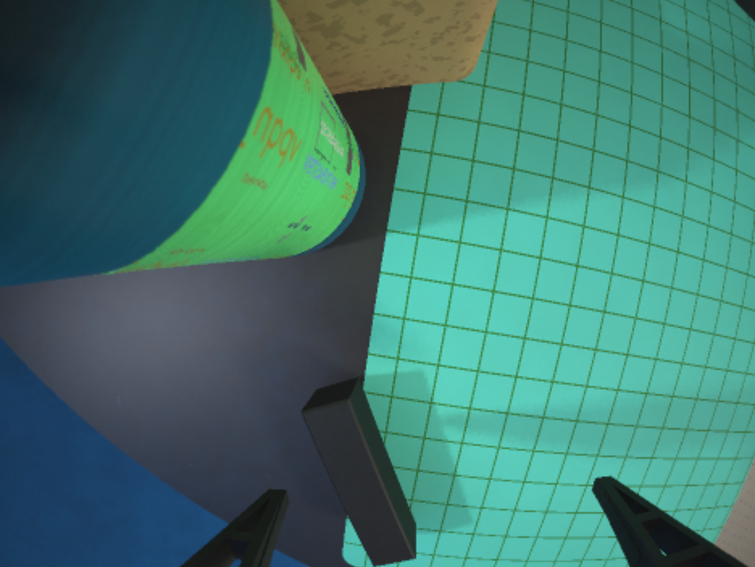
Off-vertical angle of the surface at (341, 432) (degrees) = 90
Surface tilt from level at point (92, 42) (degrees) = 65
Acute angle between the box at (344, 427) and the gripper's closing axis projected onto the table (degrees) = 73
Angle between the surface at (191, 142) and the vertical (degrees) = 0
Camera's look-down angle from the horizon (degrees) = 83
